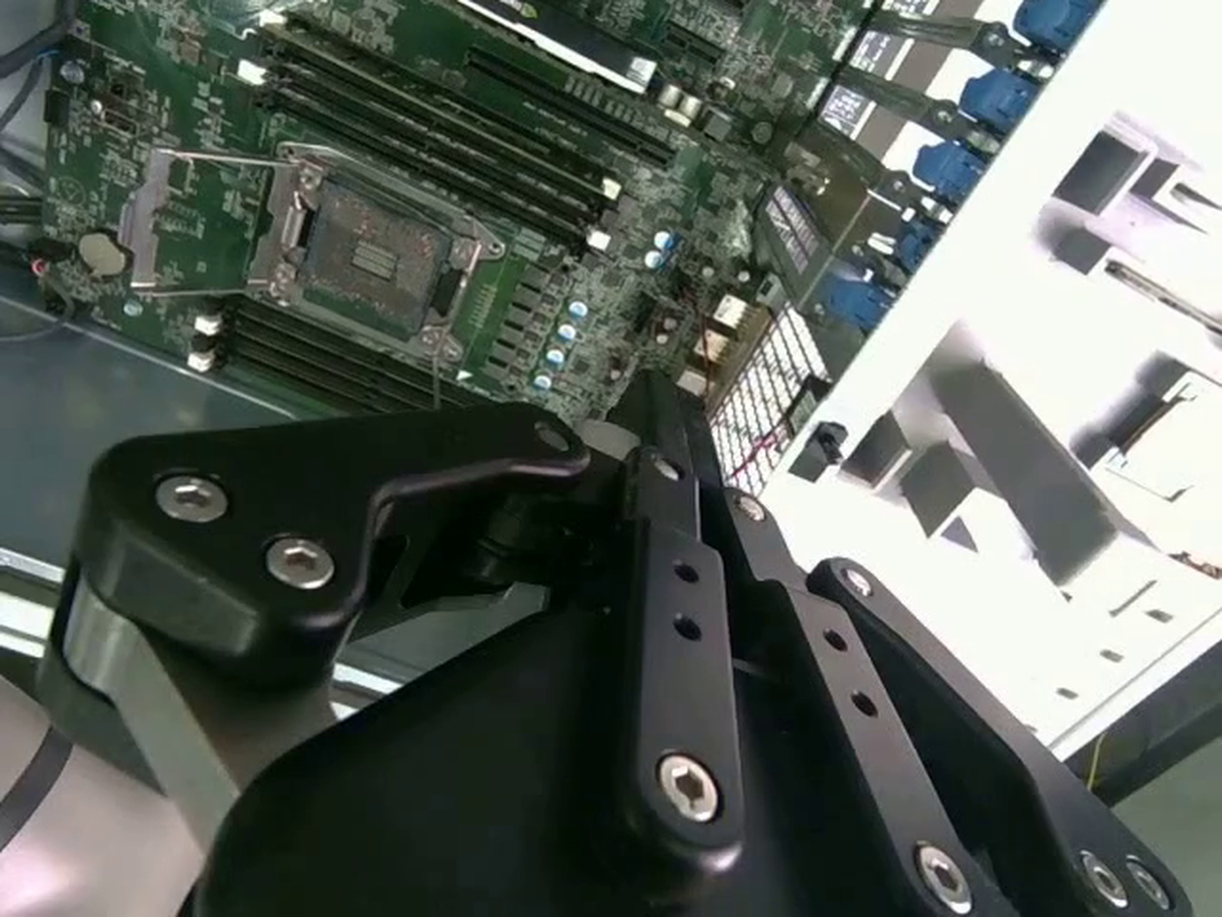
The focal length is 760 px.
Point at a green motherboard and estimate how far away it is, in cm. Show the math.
Pixel: (346, 205)
Edge pixels: (46, 210), (755, 210)
Apparent size = 755 - 46 = 709 px
Real size ~ 31.5 cm
Depth = focal length * real size / apparent size = 760 * 31.5 / 709 = 33.8 cm
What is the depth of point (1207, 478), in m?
0.399
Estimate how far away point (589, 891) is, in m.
0.059
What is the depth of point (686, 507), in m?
0.113
